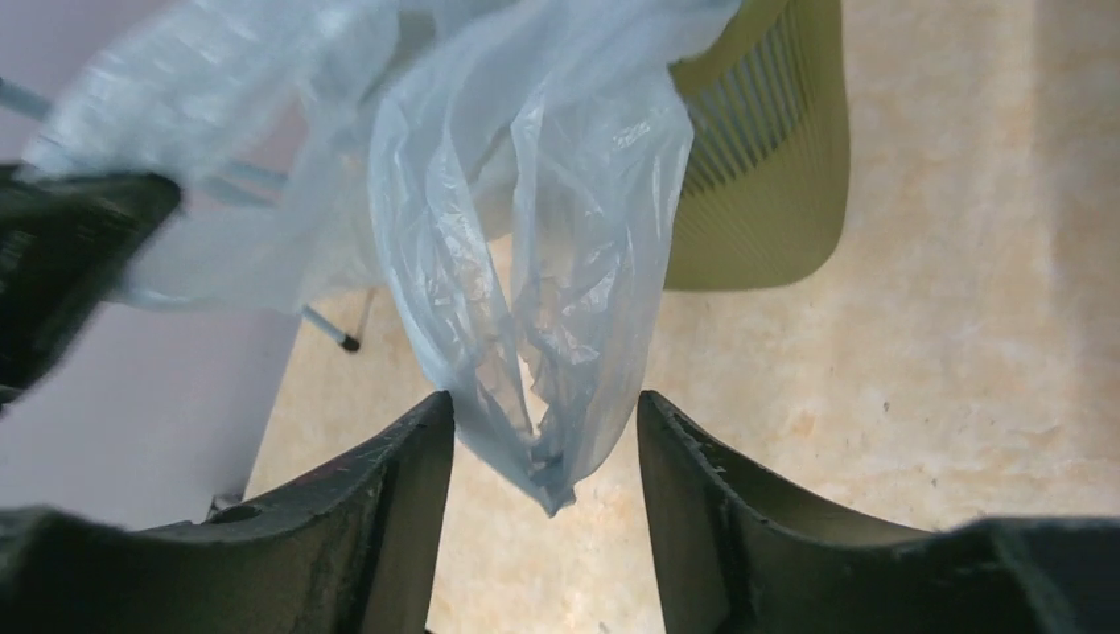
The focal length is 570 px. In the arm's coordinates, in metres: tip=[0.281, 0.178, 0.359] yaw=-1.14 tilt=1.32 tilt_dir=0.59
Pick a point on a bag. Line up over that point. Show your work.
Bag: at (565, 105)
Going straight down, the gripper lands at: (545, 399)
Gap right in the picture ≈ 0.021 m
Gap up in the picture ≈ 0.070 m
Picture right, in the arm's axes = (cos(yaw), sin(yaw)) = (cos(-1.14), sin(-1.14)) = (0.418, -0.909)
Picture up, in the arm's axes = (-sin(yaw), cos(yaw)) = (0.909, 0.418)
Move = gap right * picture right + gap up * picture up = 0.021 * (0.418, -0.909) + 0.070 * (0.909, 0.418) = (0.072, 0.010) m
New position = tip + move = (0.281, 0.178) + (0.072, 0.010) = (0.353, 0.188) m
Length of the move = sqrt(0.072^2 + 0.010^2) = 0.073 m
Already lined up (within 0.02 m)? 0.073 >= 0.02, so no
